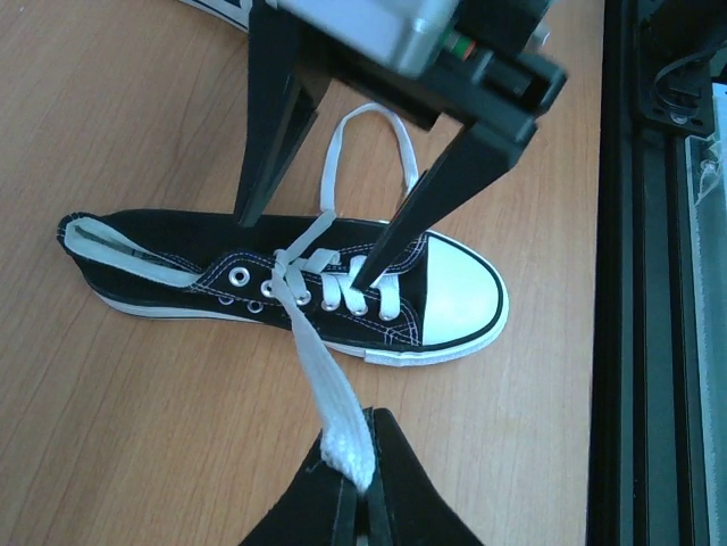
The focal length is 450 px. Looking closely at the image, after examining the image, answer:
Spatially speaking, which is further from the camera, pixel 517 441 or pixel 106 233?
pixel 517 441

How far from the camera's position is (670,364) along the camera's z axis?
306mm

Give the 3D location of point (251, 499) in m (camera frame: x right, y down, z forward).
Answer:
(-0.060, 0.125, 0.246)

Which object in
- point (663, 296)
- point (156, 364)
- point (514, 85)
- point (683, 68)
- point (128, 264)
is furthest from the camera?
point (683, 68)

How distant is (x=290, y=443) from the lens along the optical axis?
25.9 centimetres

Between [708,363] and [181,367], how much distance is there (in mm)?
356

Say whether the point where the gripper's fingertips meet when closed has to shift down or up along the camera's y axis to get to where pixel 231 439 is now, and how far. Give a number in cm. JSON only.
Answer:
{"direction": "down", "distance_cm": 6.0}

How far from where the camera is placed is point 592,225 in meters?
0.338

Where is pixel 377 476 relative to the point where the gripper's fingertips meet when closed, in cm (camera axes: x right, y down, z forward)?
(0.2, -0.2, -2.4)

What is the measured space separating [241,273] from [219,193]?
4.15 inches

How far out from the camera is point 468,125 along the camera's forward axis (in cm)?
14.8

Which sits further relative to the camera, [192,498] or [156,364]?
[156,364]

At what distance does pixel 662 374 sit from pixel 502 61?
26.6 centimetres

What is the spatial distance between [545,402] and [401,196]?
0.171 meters

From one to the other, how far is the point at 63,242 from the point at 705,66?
0.508m

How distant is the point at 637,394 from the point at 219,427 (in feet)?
0.890

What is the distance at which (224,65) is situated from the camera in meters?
0.349

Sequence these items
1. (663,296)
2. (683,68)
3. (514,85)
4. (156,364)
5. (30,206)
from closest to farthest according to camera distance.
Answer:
(514,85)
(156,364)
(30,206)
(663,296)
(683,68)

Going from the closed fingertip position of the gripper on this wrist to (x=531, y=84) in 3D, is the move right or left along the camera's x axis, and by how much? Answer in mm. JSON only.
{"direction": "right", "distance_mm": 56}

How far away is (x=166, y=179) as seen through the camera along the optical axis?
308 mm

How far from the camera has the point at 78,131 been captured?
31.3 cm

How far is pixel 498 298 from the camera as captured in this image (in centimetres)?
26.2

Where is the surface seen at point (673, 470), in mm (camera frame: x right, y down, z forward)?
(201, 124, 281)

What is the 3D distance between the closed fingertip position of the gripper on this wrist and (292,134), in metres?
0.135

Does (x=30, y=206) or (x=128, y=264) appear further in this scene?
(x=30, y=206)

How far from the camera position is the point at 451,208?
15.6 cm

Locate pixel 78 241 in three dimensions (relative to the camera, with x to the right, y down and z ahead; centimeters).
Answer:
(-13.9, -1.7, 21.9)
